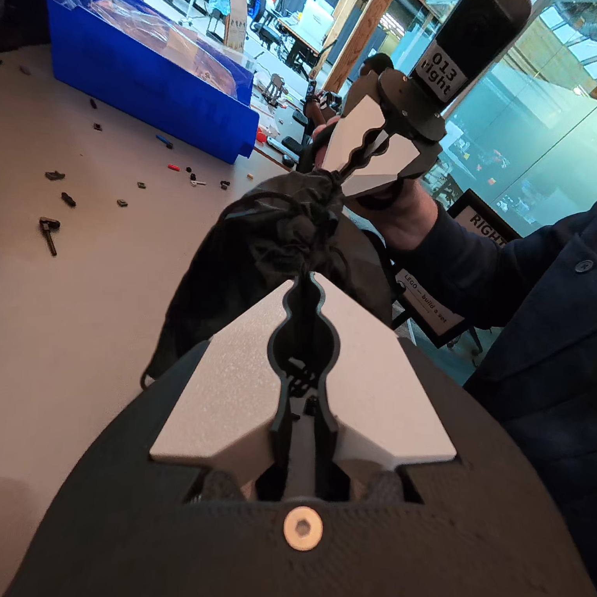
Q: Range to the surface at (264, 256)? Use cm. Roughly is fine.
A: 14 centimeters
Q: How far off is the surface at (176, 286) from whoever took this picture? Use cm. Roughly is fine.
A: 34 centimeters
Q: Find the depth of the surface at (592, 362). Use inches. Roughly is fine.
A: 9 inches
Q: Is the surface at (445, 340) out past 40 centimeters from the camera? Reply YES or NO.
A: YES
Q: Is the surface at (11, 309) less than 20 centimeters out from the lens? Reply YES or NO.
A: NO
